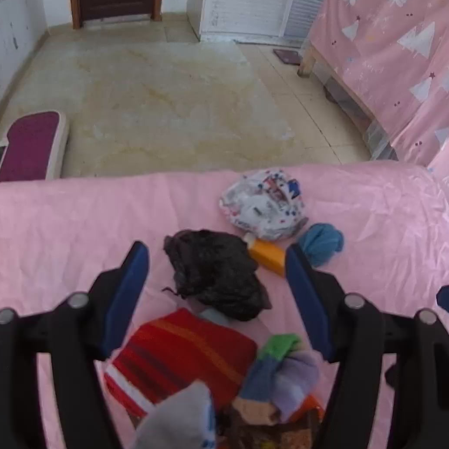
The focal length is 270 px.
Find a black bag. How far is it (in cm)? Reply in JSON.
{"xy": [215, 268], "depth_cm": 14.7}
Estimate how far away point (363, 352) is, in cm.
5.2
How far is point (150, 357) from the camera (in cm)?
12.4
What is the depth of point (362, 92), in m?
1.340
